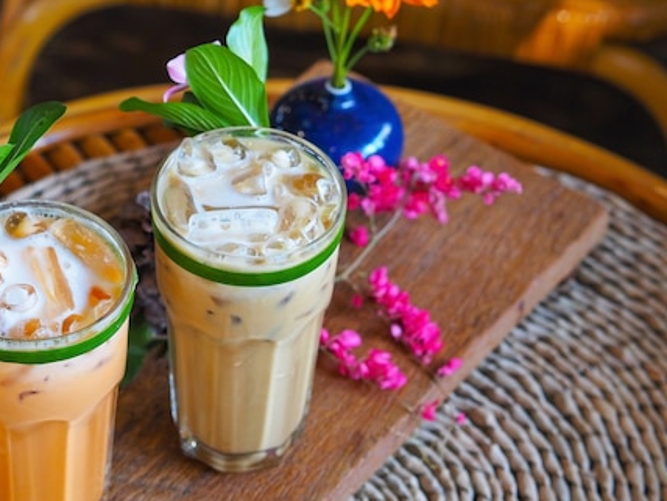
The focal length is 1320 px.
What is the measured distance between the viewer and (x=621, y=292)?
1137 mm

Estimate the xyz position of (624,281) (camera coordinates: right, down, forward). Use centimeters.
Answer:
(25, 3, 114)

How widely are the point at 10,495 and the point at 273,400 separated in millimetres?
179

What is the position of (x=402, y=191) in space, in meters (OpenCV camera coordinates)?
(0.06, -0.05, 1.08)

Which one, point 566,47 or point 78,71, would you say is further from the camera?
point 78,71

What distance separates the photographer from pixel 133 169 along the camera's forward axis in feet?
3.82

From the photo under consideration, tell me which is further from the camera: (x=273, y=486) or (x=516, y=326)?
(x=516, y=326)

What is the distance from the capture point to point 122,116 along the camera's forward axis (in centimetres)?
122

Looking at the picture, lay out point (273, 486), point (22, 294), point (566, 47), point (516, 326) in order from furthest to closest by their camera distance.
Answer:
1. point (566, 47)
2. point (516, 326)
3. point (273, 486)
4. point (22, 294)

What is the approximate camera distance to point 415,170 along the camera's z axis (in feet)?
3.52

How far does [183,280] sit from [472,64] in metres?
1.37

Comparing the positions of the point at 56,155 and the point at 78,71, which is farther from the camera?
the point at 78,71

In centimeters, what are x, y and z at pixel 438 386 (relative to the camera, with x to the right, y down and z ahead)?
(8, 10, 97)

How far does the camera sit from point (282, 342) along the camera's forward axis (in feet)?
2.71

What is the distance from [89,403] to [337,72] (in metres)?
0.36

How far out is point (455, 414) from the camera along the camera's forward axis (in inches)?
40.4

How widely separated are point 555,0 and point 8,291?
0.96 m

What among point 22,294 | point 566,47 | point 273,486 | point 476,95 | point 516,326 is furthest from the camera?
point 476,95

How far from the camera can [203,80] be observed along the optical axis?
823mm

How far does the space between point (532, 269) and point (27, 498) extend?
45 cm

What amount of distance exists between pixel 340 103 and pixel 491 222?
0.56ft

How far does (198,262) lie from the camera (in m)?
0.76

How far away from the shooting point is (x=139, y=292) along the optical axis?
95 cm
